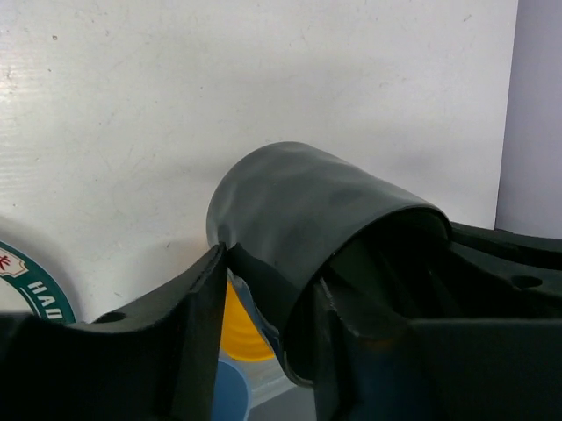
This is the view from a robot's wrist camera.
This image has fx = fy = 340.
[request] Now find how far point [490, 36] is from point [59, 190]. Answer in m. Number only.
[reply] 0.577
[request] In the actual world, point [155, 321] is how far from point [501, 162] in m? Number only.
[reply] 0.691
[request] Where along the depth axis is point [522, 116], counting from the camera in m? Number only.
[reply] 0.565
